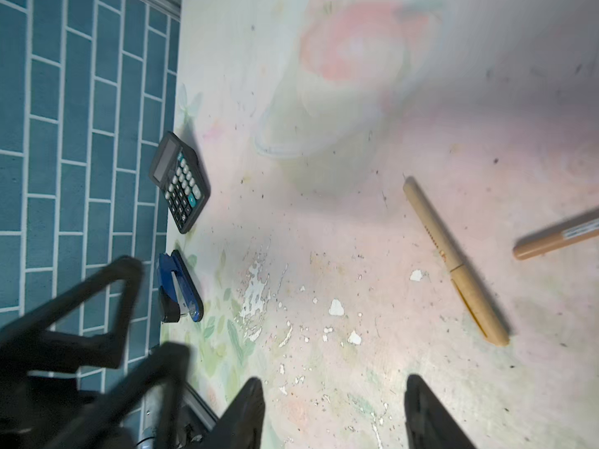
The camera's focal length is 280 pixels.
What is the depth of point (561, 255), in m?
0.187
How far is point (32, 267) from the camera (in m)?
0.501
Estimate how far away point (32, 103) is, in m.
0.474
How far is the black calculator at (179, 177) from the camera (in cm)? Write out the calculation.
True size ≈ 15.5 cm
Opposite edges: (160, 141), (199, 213)
Size in pixels = sqrt((199 - 160)^2 + (213 - 141)^2) = 82 px
Depth = focal length * true size / size in pixels = 280 * 15.5 / 82 = 52.9 cm
